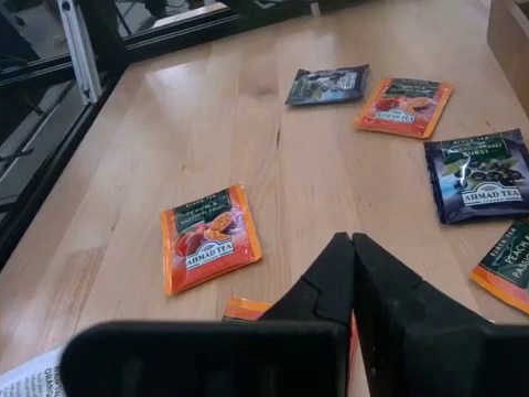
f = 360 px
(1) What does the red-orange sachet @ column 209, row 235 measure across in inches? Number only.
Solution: 2.5
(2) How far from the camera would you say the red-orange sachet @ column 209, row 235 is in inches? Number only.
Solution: 9.7
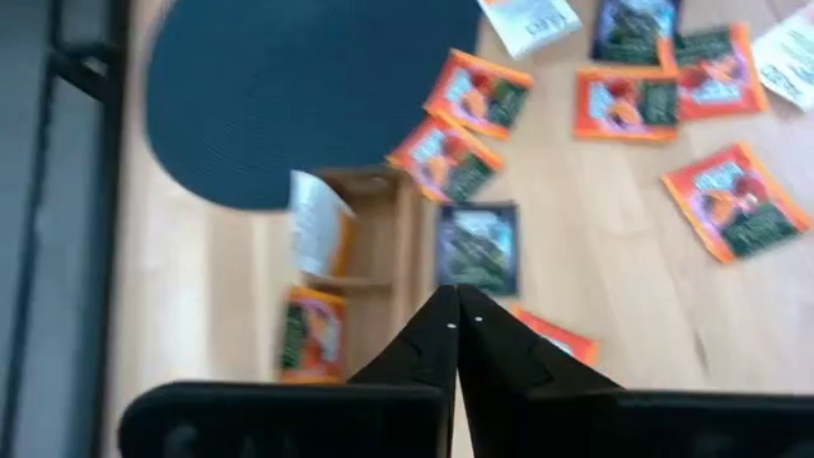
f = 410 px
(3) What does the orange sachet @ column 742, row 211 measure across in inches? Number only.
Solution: 2.6
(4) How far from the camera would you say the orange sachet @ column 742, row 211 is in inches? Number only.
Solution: 11.5
